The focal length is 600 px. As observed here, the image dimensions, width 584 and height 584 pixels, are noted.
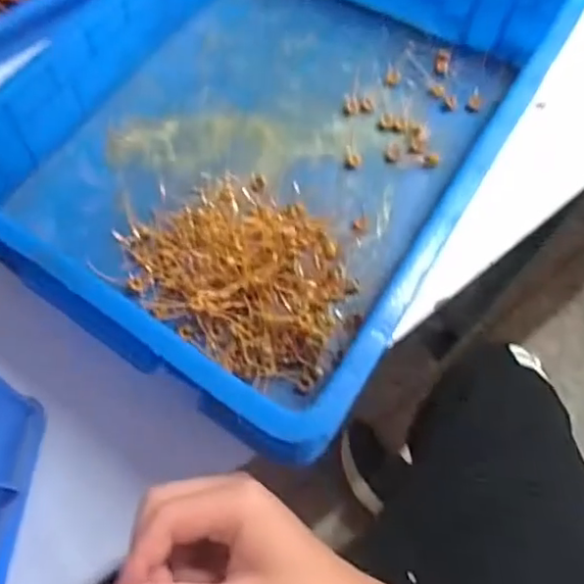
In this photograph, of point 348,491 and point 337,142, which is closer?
point 337,142

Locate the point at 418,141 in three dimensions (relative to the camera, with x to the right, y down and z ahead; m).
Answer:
(0.104, -0.126, 0.498)

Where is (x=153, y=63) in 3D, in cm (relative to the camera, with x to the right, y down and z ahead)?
(-12.8, -21.2, 52.1)

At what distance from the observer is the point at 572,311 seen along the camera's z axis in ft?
4.059

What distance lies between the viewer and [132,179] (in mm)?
469

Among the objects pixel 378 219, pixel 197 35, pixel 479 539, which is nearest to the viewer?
pixel 378 219

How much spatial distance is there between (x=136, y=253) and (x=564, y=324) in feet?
3.331

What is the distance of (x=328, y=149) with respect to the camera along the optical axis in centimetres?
49.9

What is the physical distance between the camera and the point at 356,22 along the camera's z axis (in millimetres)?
554

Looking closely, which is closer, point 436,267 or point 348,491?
point 436,267

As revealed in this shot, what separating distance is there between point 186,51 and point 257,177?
0.159m

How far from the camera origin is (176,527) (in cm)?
30.4

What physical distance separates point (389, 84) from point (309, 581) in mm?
399

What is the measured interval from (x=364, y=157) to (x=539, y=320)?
86.7 cm

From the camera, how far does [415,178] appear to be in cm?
48.8

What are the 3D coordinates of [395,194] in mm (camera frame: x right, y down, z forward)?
(81, -79, 482)

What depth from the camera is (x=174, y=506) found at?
0.998 feet

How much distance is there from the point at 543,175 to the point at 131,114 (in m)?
0.358

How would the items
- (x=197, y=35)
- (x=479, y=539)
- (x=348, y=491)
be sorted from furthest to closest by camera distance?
(x=348, y=491)
(x=479, y=539)
(x=197, y=35)

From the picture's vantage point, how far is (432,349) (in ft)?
3.534

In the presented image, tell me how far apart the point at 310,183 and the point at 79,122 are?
20.5cm

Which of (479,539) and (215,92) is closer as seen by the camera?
(215,92)

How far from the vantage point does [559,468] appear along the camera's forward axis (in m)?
0.613
